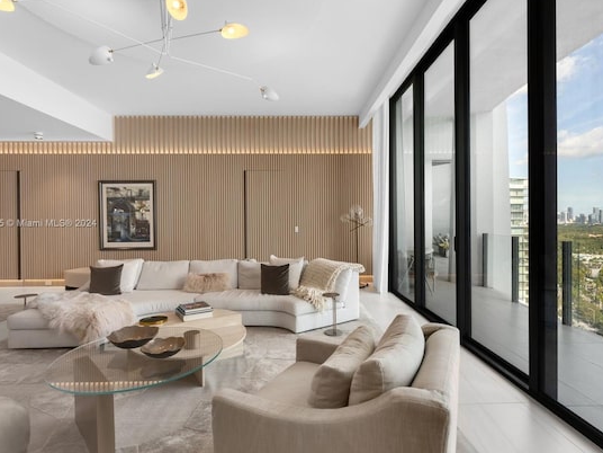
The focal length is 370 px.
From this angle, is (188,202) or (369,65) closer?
(369,65)

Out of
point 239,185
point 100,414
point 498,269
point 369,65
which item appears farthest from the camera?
point 239,185

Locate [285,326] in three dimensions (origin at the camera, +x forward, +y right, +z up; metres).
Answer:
(4.40, -0.19, -1.17)

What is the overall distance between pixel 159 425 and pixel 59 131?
575 cm

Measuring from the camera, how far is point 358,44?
410 centimetres

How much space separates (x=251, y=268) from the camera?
5070 mm

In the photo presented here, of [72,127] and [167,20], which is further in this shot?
[72,127]

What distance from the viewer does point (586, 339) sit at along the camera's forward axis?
2123mm

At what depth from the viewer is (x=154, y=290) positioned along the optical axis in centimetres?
500

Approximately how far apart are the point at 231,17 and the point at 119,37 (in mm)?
1214

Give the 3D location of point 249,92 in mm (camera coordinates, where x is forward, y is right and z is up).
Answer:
(5746, -800, 2055)

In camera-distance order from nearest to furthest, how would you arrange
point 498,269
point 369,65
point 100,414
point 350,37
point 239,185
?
point 100,414, point 498,269, point 350,37, point 369,65, point 239,185

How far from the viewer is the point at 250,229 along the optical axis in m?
7.25

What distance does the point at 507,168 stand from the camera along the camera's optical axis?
2887 millimetres

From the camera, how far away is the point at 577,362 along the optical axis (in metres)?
2.19

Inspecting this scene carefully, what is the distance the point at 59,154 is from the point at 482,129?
7464 millimetres

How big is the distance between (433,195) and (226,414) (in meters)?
3.59

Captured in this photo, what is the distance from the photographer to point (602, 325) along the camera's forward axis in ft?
6.62

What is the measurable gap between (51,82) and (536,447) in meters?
6.58

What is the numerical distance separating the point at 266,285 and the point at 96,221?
4441mm

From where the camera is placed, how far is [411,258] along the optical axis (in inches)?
210

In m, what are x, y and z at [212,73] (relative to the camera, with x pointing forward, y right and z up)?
(4.94, -1.18, 2.01)
